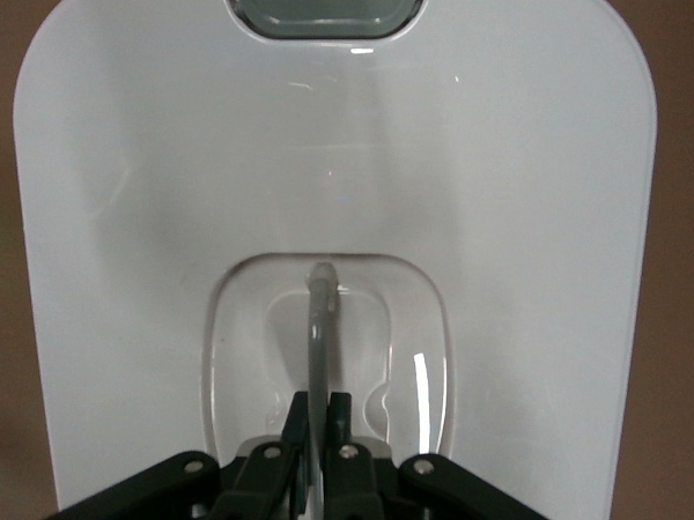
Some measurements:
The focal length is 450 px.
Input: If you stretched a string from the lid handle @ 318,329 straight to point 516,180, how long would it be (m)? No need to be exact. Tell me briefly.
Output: 0.09 metres
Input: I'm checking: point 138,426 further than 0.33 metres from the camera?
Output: no
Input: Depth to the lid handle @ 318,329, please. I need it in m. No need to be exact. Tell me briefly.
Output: I'd estimate 0.16 metres.
